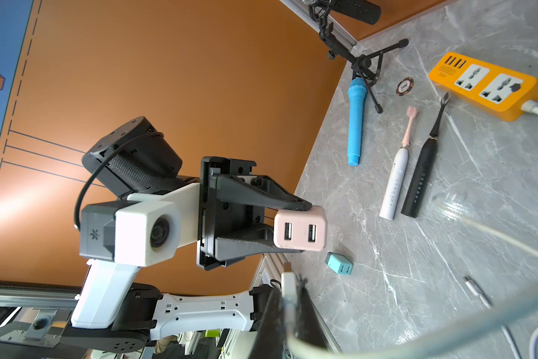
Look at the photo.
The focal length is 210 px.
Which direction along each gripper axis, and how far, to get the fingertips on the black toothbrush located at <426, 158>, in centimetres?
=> Right 23.9 centimetres, down 4.3 centimetres, forward 28.3 centimetres.
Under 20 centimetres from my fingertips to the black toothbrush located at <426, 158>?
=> Nope.
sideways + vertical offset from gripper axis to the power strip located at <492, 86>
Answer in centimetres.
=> Right 29.4 centimetres, up 6.7 centimetres.
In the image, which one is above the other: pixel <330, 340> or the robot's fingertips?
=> The robot's fingertips.
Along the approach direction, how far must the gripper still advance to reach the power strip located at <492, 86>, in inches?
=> 10.5 inches.
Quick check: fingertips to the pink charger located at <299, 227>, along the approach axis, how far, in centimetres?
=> 6.1 centimetres.
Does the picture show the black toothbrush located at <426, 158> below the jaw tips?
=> Nope.
